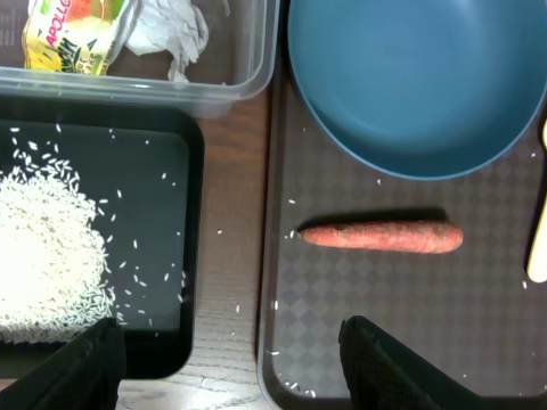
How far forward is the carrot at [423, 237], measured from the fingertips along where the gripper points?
approximately 0.175 m

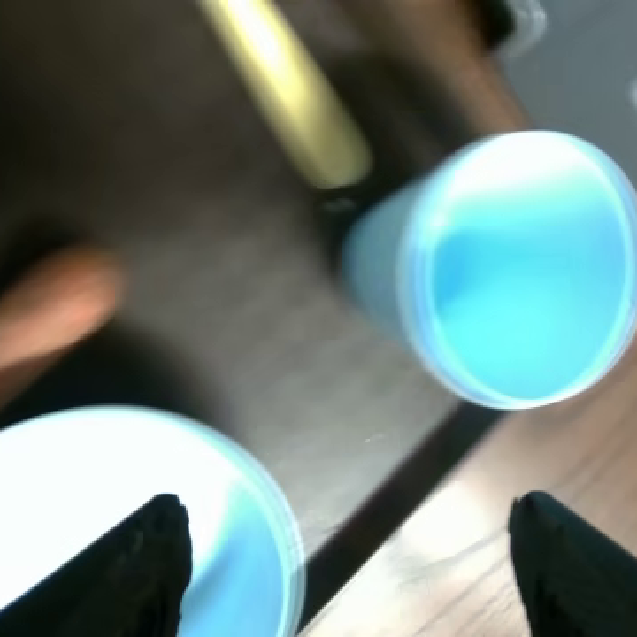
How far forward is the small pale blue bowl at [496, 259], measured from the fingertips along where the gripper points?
approximately 0.131 m

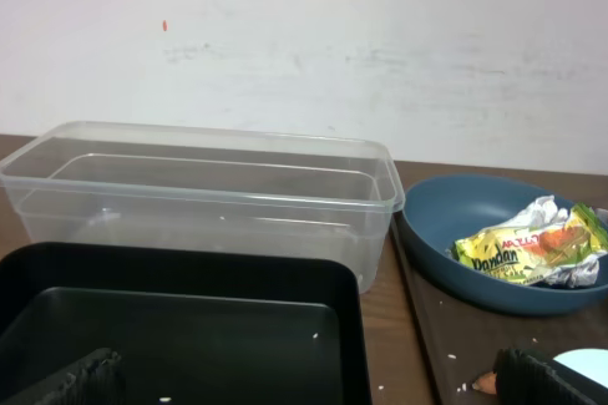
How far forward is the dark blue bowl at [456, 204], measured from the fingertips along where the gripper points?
approximately 0.354 m

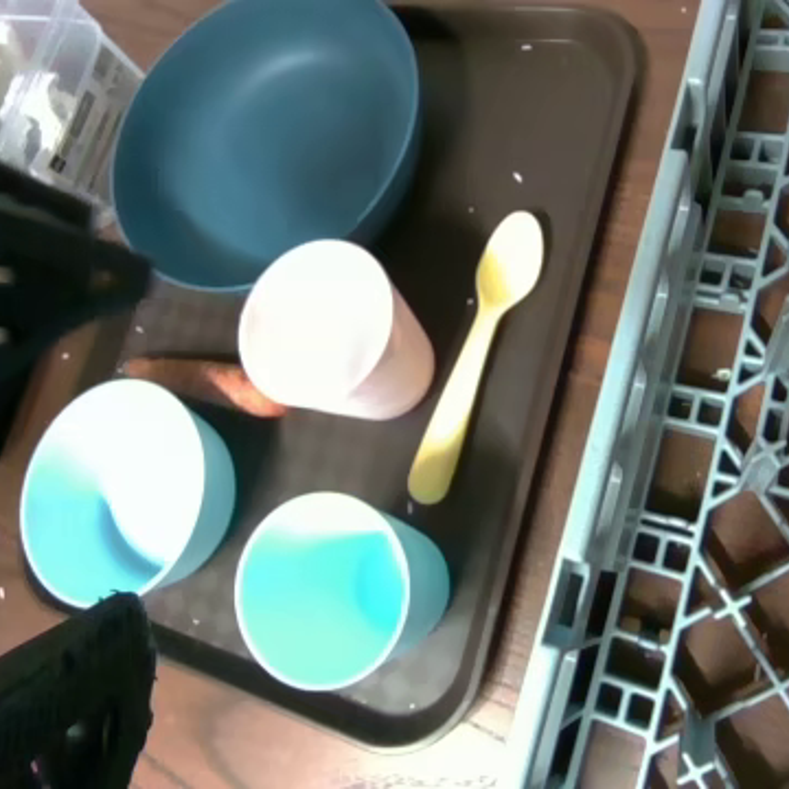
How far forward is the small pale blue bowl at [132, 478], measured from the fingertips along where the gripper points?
approximately 0.288 m

